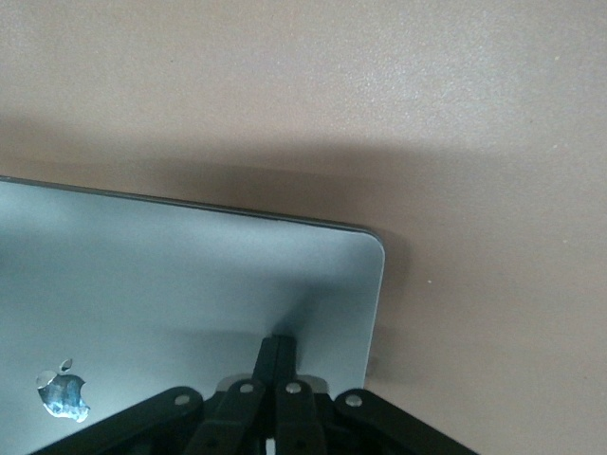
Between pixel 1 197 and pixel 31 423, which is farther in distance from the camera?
pixel 31 423

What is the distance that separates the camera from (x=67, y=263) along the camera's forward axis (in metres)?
0.168

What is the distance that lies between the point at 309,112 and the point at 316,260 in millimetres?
59

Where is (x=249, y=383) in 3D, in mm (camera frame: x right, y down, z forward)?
(-19, 51, 121)

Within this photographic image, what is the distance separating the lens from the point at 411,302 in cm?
15.8

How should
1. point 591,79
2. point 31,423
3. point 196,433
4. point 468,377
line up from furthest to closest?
point 31,423 > point 468,377 > point 591,79 > point 196,433

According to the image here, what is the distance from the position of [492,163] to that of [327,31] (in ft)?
0.262

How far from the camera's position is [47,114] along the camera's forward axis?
16.3 cm

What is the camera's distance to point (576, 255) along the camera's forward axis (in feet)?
0.468

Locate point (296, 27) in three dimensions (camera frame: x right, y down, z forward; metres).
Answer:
(-0.004, -0.076, 0.138)

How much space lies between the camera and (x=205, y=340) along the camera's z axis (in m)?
0.166

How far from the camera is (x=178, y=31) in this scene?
5.72 inches

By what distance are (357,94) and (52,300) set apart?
0.169 meters

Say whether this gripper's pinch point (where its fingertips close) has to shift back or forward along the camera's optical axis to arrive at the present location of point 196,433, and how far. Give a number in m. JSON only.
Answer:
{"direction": "back", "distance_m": 0.074}

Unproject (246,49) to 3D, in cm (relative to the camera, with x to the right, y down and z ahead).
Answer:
(-2.3, -7.0, 14.3)

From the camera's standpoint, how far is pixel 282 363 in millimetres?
136

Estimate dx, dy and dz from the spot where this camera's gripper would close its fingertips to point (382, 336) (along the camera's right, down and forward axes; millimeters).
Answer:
(45, -12, 0)

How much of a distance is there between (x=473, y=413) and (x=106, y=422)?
5.95 inches

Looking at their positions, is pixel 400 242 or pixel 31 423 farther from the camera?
pixel 31 423

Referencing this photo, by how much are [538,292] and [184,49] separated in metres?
0.174

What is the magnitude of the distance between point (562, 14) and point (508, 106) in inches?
1.27

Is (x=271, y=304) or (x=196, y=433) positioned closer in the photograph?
(x=196, y=433)

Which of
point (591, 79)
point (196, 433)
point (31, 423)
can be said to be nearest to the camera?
point (196, 433)

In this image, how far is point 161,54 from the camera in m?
0.148

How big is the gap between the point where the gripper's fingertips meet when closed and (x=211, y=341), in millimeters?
33

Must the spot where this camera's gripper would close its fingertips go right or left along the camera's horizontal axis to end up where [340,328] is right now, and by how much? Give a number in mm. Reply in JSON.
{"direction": "right", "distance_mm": 26}

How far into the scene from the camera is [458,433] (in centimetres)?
17.1
